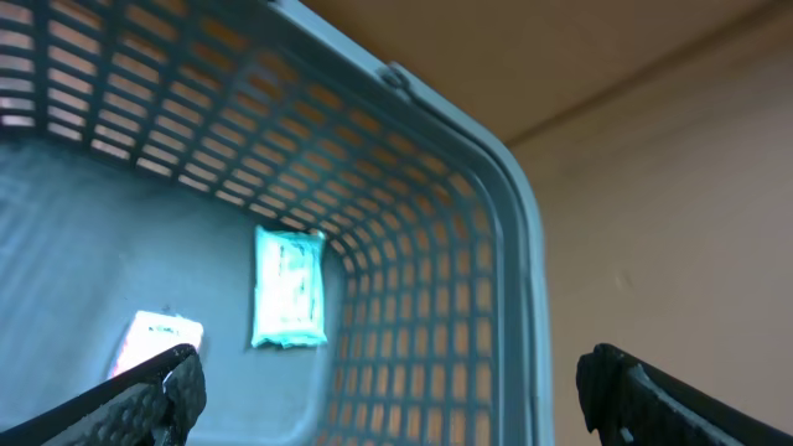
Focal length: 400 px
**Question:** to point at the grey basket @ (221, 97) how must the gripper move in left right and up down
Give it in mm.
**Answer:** 128 mm left / 27 mm up

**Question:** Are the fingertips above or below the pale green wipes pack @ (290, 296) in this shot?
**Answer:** below

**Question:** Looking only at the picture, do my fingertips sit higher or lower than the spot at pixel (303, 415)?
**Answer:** higher

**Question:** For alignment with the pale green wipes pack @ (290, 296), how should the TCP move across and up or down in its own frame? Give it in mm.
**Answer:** 110 mm left / 176 mm down

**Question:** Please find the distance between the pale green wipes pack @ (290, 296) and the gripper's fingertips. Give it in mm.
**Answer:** 337 mm

